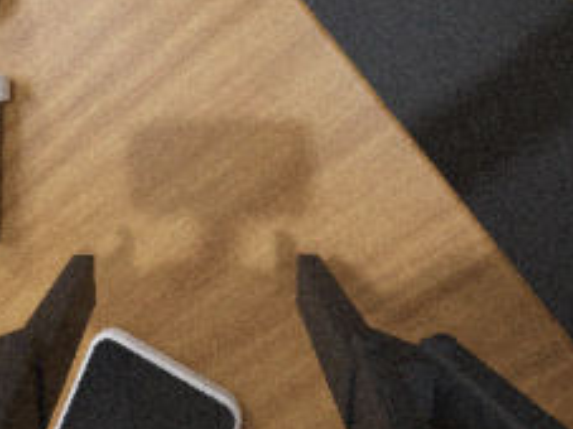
Input: Between the spot at pixel (458,190) and the spot at pixel (102,155), which is nearer the lens? Tell me briefly.
Output: The spot at pixel (102,155) is nearer the lens.
Input: How far back from the lens is the spot at pixel (122,314)? Tell me briefly.
Output: I'd say 25.4 cm.
Input: Need the closer of the spot at pixel (155,263) and the spot at pixel (453,160) to the camera. Tell me briefly.
Output: The spot at pixel (155,263) is closer.
